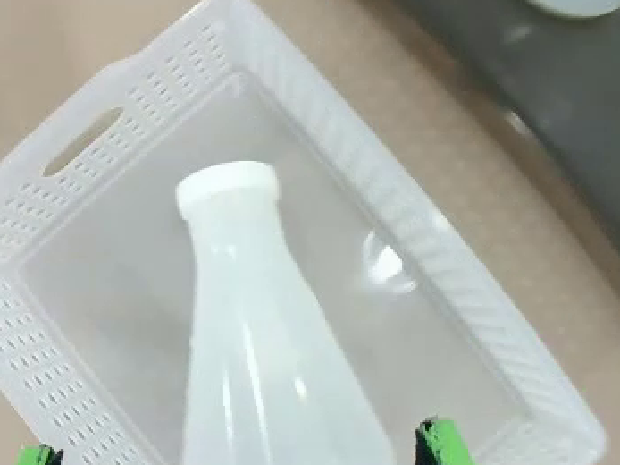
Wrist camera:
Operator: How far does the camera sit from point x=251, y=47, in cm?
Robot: 32.5 cm
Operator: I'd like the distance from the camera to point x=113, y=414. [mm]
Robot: 354 mm
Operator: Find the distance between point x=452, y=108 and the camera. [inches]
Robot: 14.6 in
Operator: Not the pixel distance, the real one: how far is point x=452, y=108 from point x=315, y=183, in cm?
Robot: 9.3 cm
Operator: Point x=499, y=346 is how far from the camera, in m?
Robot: 0.324 m
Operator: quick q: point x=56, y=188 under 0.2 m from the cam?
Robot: No
